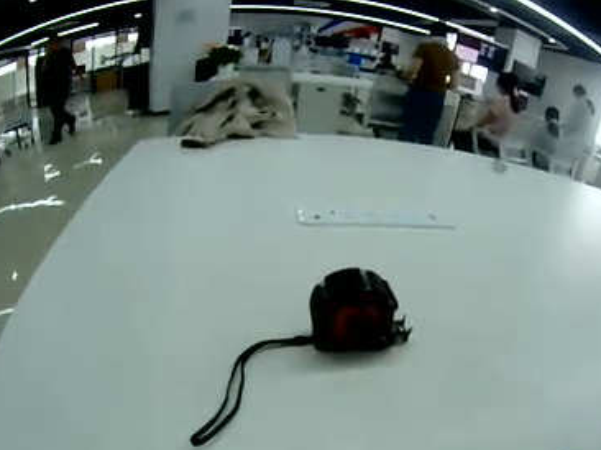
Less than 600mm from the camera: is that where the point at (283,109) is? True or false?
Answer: False
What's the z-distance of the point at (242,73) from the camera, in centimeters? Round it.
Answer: About 305cm.
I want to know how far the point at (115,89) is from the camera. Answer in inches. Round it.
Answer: Its depth is about 203in.
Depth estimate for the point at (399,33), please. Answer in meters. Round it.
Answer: About 5.95m from the camera.
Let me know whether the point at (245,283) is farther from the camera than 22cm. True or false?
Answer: True
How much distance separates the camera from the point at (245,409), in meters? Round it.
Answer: It's about 0.29m away.
